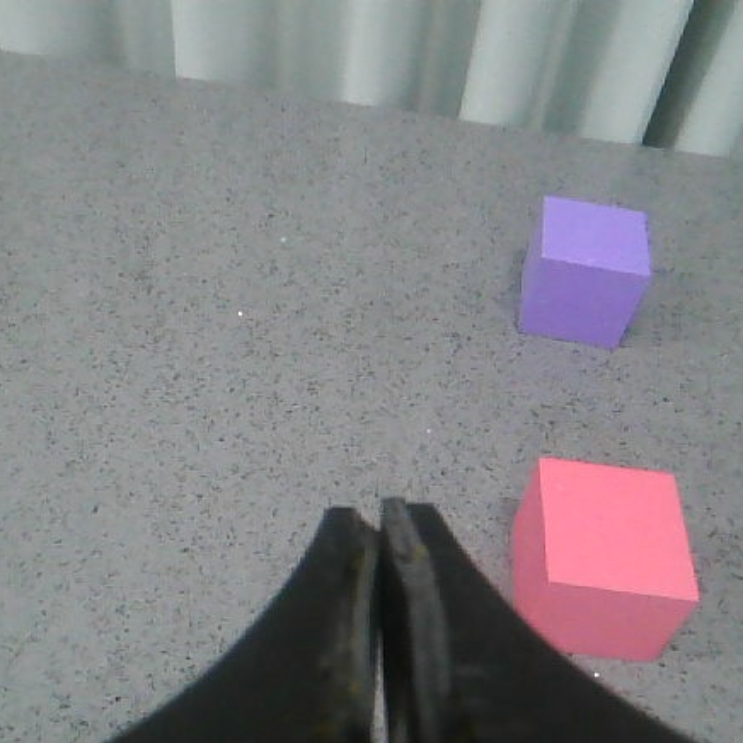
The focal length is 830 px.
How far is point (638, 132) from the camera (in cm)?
67.0
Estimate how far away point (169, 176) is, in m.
0.580
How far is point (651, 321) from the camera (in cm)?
52.5
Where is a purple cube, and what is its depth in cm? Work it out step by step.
Position in the image: (588, 259)
Edges: (574, 340), (599, 205)
Size in pixels = √((599 - 574)² + (340 - 205)²) = 137 px
True size ≈ 8.1 cm
Distance from the camera = focal length · true size / size in pixels = 830 · 8.1 / 137 = 49.1 cm
